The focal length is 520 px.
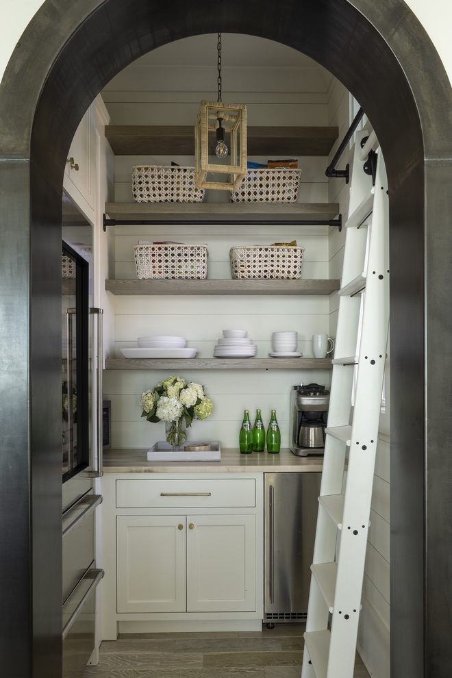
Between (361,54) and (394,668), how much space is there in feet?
5.08

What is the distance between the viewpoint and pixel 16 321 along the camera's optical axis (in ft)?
3.84

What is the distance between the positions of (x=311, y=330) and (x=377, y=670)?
1809mm

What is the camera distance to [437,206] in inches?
46.0

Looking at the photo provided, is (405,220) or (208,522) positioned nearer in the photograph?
(405,220)

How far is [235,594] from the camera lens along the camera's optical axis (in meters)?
2.70

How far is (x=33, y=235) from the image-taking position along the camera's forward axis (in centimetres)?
120

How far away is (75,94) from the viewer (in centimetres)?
138

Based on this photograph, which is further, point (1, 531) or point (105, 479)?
point (105, 479)

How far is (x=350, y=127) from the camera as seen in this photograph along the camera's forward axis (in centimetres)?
244

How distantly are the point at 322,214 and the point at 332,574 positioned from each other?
189 centimetres

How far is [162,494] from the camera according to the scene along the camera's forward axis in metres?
2.71

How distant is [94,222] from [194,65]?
4.39 feet

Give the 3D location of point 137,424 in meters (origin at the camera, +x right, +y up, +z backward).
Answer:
(-0.54, -0.53, -3.23)

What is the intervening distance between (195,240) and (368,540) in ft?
6.45

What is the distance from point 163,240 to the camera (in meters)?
3.27

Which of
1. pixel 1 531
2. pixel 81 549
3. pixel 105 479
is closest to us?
pixel 1 531

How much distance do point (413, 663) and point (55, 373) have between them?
3.61ft

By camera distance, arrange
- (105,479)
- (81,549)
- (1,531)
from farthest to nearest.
(105,479) > (81,549) > (1,531)

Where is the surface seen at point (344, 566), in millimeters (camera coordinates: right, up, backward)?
(387, -741, -1704)

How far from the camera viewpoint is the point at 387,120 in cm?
134

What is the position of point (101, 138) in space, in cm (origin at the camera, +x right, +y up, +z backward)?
(-68, 109, -286)
